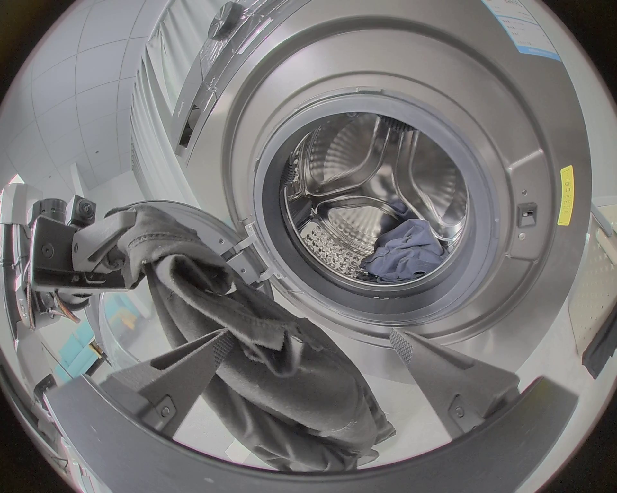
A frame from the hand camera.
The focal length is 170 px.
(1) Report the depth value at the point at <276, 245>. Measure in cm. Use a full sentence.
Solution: Along the camera's viewing axis, the point at <276, 245> is 29.4 centimetres out.
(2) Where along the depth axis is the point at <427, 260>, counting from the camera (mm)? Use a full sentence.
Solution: Seen from the camera, the point at <427, 260> lies at a depth of 294 millimetres.
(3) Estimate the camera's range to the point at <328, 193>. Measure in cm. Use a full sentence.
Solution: Seen from the camera, the point at <328, 193> lies at a depth of 50.2 centimetres.
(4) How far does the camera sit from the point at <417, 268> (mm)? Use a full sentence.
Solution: The depth of the point at <417, 268> is 272 millimetres.
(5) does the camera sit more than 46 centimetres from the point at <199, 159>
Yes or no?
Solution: No
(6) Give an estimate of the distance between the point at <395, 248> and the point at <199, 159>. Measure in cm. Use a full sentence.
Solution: A straight line from the point at <395, 248> to the point at <199, 159> would be 44.4 centimetres long.
